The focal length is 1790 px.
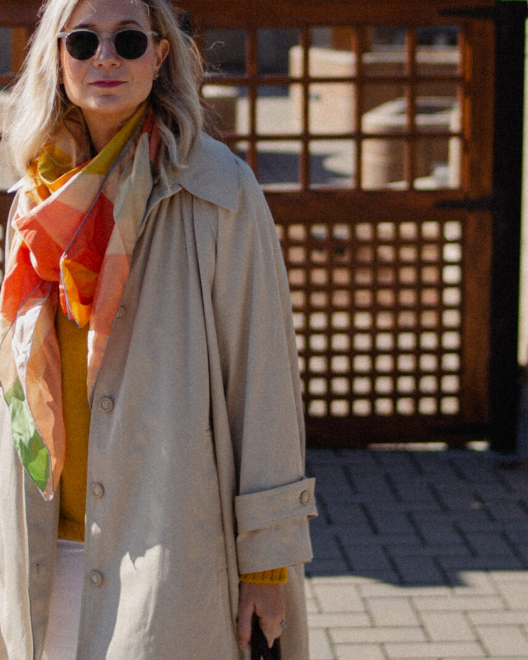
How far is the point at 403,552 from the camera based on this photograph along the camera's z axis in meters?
6.13

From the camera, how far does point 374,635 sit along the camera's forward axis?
5.34m

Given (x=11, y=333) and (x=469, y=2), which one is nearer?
(x=11, y=333)

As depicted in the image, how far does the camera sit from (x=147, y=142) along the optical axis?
2984 mm

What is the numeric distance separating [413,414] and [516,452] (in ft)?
1.48

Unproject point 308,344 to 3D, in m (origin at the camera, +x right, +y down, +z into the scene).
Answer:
(0.18, 0.06, 7.49)

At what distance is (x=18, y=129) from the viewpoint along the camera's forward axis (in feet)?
10.2

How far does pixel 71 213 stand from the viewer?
116 inches

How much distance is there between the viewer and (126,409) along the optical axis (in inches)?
113

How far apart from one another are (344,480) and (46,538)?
4.10 meters

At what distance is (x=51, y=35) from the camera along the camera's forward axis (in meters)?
3.02

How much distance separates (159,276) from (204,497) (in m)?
0.36

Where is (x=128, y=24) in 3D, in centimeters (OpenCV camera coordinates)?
(-22, -50, 295)

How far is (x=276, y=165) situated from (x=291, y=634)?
1625 centimetres

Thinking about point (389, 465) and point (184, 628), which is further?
point (389, 465)

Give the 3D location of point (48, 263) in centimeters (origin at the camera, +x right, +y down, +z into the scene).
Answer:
(-36, -11, 297)

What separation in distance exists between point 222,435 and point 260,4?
450 cm

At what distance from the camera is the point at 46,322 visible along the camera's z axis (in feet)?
9.79

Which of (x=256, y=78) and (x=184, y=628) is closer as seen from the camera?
(x=184, y=628)

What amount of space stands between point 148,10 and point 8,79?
12.7ft

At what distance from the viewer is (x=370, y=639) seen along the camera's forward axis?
531 cm
